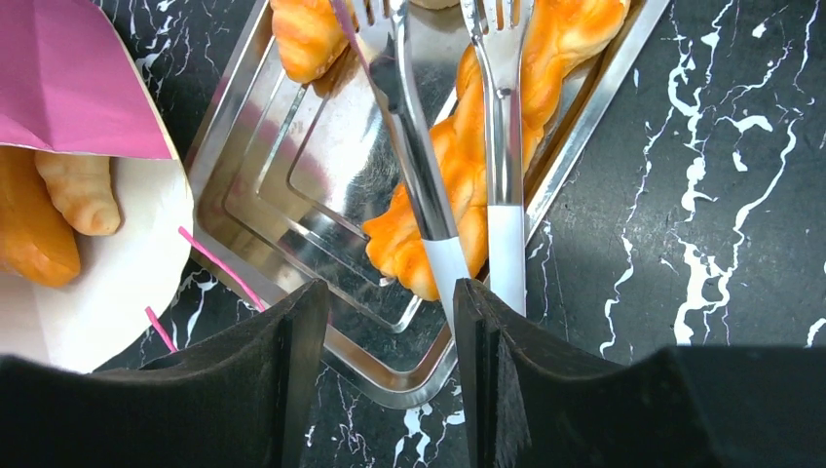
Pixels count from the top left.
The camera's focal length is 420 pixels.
Answer with one object name: which is closer to the gripper's fingertips, the braided loaf at (575, 24) or the paper bag at (76, 102)? Answer: braided loaf
Straight-line check: does the tray at (293, 171) lie more than 280 millimetres from the fingertips? True or false? Answer: False
